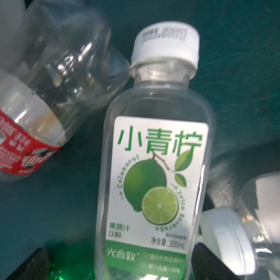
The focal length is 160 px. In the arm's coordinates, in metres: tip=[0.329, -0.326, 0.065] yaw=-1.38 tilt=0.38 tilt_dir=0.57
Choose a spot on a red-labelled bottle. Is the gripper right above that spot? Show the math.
Red-labelled bottle: at (5, 131)
Spot straight below the gripper: (117, 239)
Gap right in the image ≈ -0.057 m
Gap up in the image ≈ 0.064 m
Image right, in the arm's axes = (cos(yaw), sin(yaw)) = (cos(-1.38), sin(-1.38)) = (0.190, -0.982)
Image up, in the arm's axes = (-sin(yaw), cos(yaw)) = (0.982, 0.190)
Move = gap right × image right + gap up × image up = -0.057 × (0.190, -0.982) + 0.064 × (0.982, 0.190) = (0.052, 0.068) m
New position = tip + move = (0.329, -0.326) + (0.052, 0.068) = (0.381, -0.258) m
Length of the move = √(0.052² + 0.068²) = 0.086 m
Lined up (within 0.02 m)? 0.086 ≥ 0.02, so no
